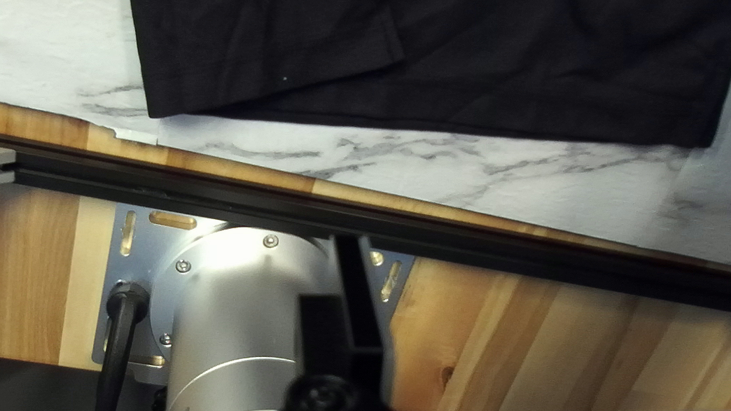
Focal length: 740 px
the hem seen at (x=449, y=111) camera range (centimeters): 42.5
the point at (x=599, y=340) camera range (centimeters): 53.8
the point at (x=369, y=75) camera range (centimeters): 40.8
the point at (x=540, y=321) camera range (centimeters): 52.0
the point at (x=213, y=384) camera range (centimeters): 32.9
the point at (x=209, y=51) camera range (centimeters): 38.1
